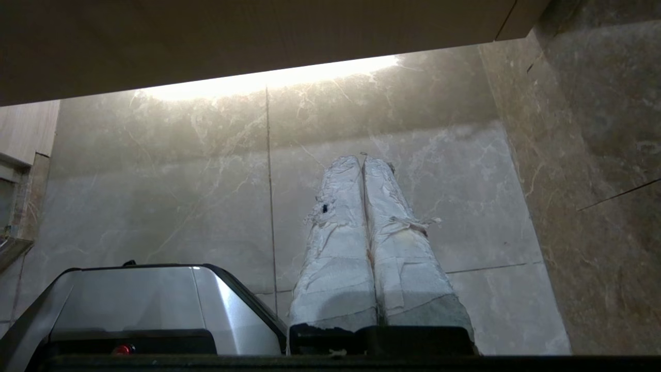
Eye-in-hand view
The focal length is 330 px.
> What depth would a depth sensor at the camera report for the point at x=230, y=99 in centimeters? A rough figure will do.
Somewhere near 87 centimetres.
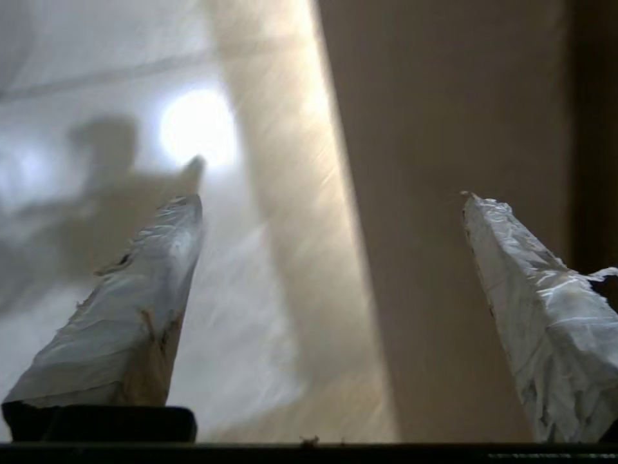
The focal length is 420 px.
> What depth would a depth sensor at the camera report for the point at x=363, y=420 in centimeters? A rough figure will do.
Somewhere near 71 centimetres.
